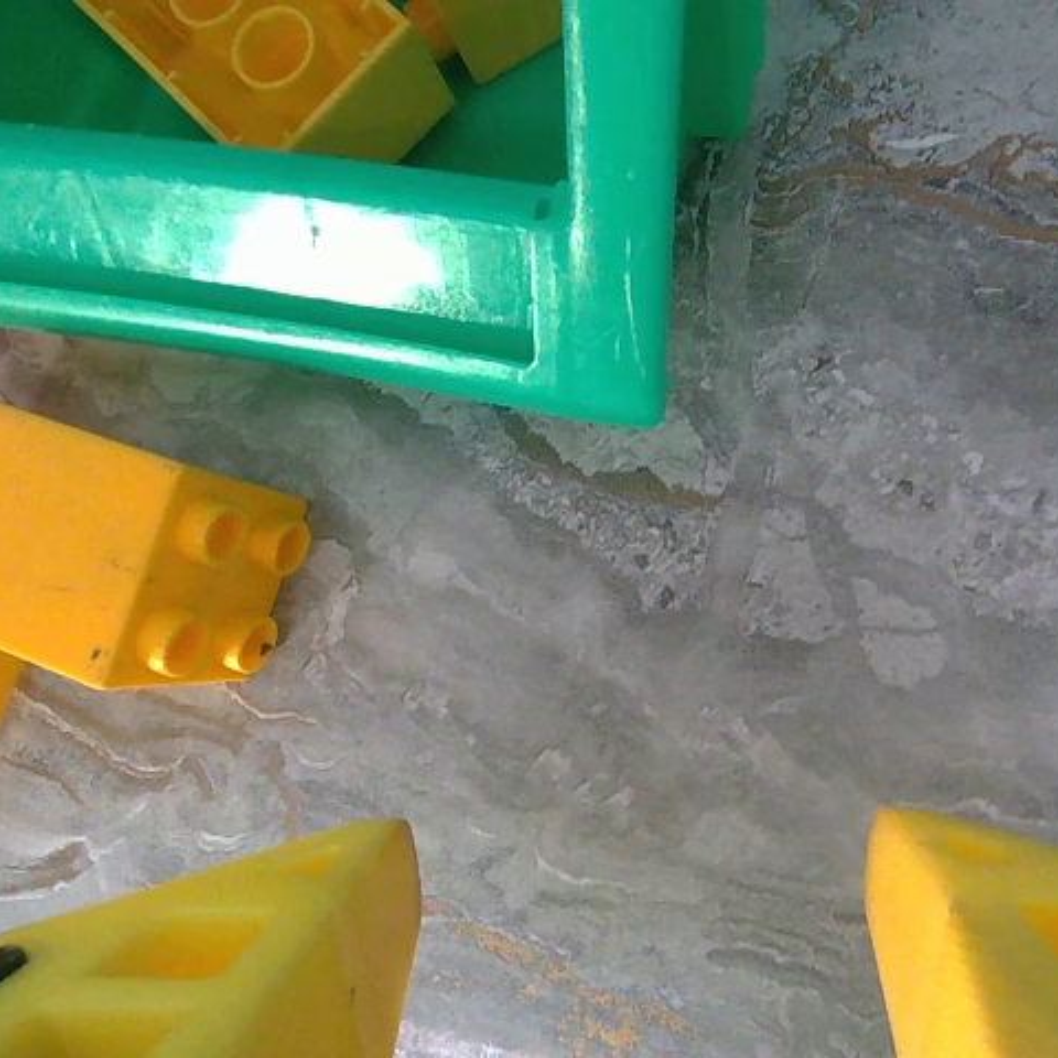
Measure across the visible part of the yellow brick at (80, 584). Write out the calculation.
True size ≈ 3.1 cm
Opposite edges: (53, 670), (124, 445)
Apparent size = sqrt((124 - 53)^2 + (670 - 445)^2) = 236 px
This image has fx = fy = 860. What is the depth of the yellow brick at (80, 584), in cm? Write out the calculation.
Depth = focal length * true size / apparent size = 860 * 3.1 / 236 = 11.3 cm
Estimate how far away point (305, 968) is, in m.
0.065
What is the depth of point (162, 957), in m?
0.071
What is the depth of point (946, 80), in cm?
13.3
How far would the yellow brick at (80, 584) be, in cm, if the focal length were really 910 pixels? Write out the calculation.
Depth = focal length * true size / apparent size = 910 * 3.1 / 236 = 12.0 cm
